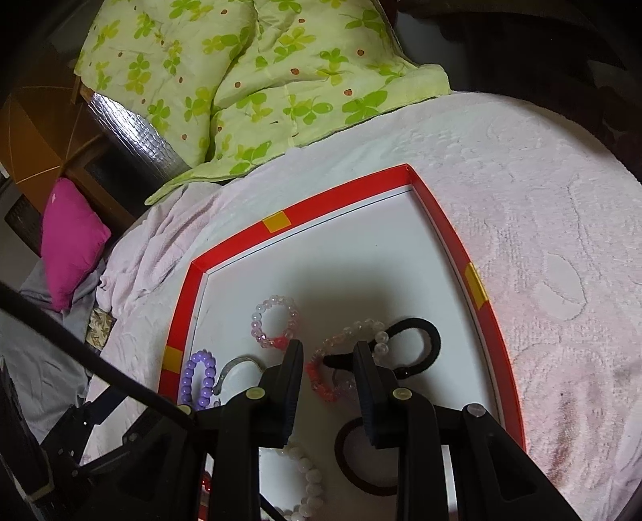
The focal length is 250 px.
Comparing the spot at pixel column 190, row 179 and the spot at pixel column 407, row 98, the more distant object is the spot at pixel column 190, row 179.
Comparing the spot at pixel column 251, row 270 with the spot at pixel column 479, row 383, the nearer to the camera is the spot at pixel column 479, row 383.
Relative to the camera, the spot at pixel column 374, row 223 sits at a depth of 20 cm.
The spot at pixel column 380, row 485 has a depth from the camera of 10 cm.
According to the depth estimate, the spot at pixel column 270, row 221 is 24 cm from the camera.
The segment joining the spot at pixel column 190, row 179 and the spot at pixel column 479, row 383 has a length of 62 cm.
